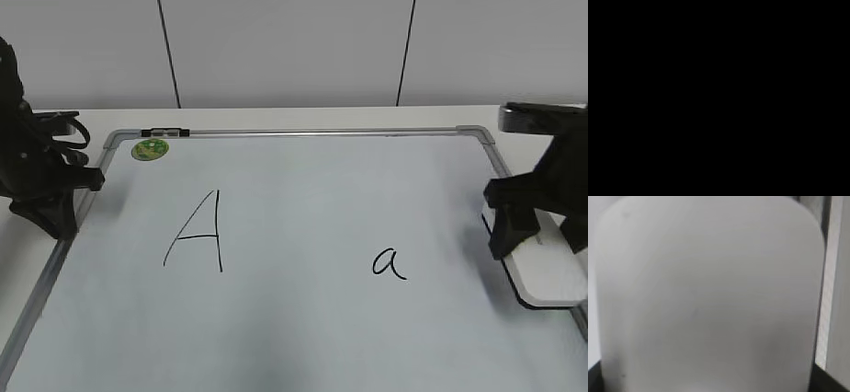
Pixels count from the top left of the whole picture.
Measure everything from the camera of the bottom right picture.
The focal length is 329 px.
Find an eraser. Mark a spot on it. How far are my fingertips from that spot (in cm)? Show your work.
Where the fingertips would meet: at (702, 375), depth ≈ 12.1 cm
Eraser: at (704, 312), depth ≈ 9.0 cm
Forward = object depth - fingertip depth = 9.0 - 12.1 = -3.1 cm
Right of the fingertips ≈ 0.1 cm
Down from the fingertips ≈ -2.4 cm
Straight-line distance = √(forward² + right² + down²) = √((-3.1)² + 0.1² + (-2.4)²) = 3.9 cm
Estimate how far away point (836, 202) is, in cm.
14.6
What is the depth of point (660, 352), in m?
0.093
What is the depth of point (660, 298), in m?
0.089
